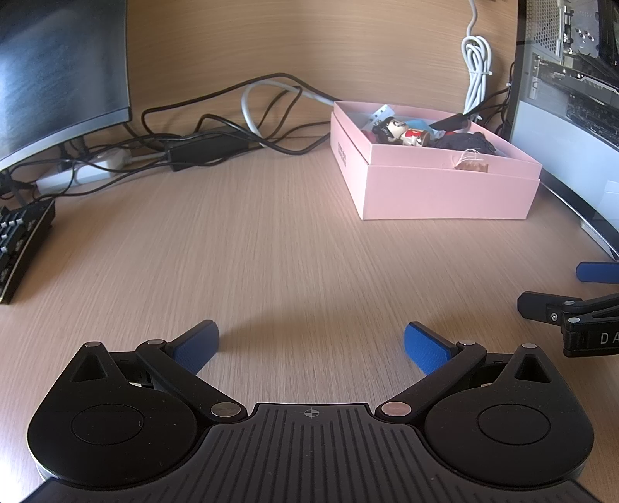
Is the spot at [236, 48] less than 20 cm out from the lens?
Nope.
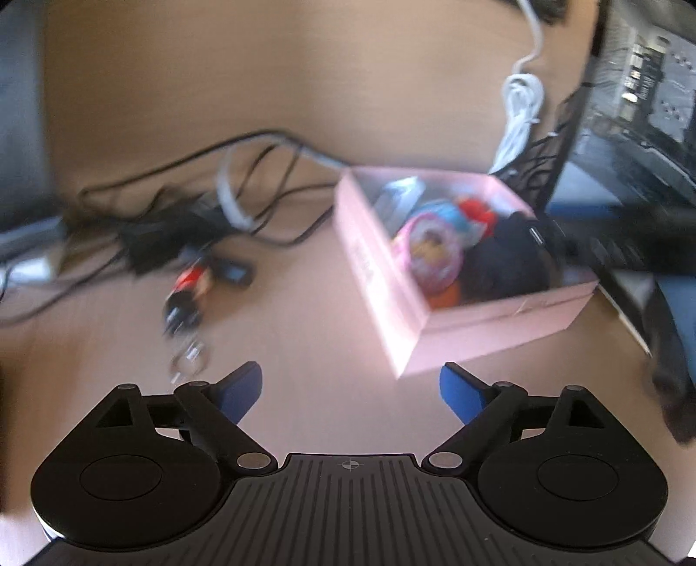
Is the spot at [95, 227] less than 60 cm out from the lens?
Yep.
